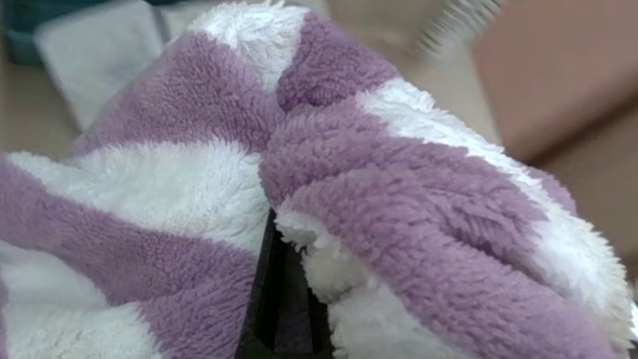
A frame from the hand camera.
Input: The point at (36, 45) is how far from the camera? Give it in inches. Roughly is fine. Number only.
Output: 13
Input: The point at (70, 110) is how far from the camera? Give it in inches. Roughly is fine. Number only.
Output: 14
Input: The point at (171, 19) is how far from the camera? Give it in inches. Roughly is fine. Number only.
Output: 14
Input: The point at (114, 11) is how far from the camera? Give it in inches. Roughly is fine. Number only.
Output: 13
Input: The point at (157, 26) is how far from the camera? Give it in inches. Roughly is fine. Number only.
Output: 14
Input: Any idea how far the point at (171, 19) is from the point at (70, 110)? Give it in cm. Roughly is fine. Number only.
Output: 8
